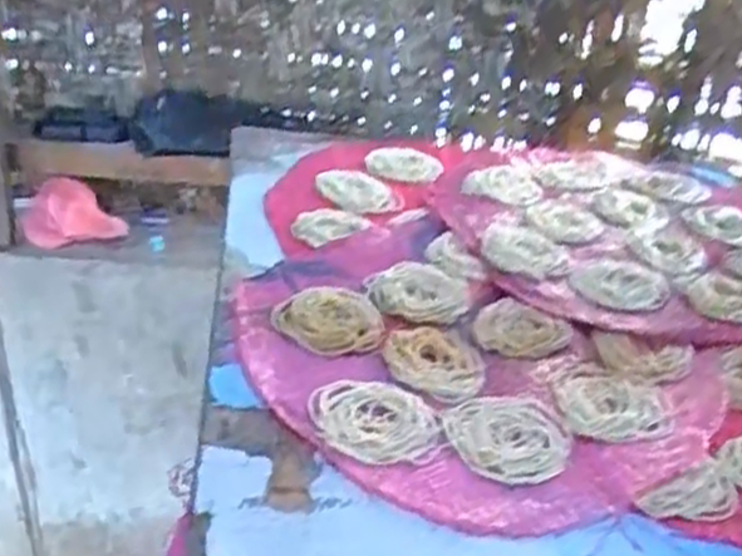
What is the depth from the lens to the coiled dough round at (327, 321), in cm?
67.5
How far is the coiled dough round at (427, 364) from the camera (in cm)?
64.6
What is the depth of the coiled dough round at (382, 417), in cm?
58.5
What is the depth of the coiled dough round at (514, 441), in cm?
58.2
